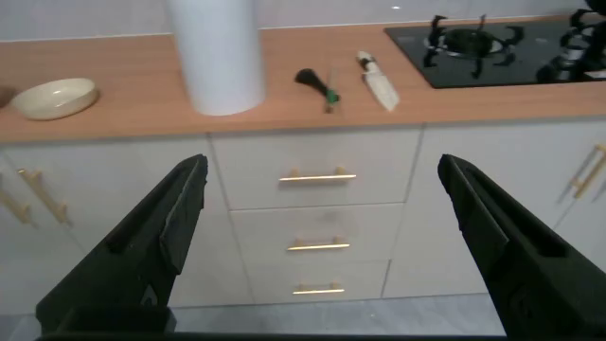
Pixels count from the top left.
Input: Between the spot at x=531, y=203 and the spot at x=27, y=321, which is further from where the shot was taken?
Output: The spot at x=27, y=321.
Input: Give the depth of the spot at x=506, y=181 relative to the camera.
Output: Around 0.631 metres.
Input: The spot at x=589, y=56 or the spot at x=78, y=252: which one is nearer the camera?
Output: The spot at x=589, y=56.
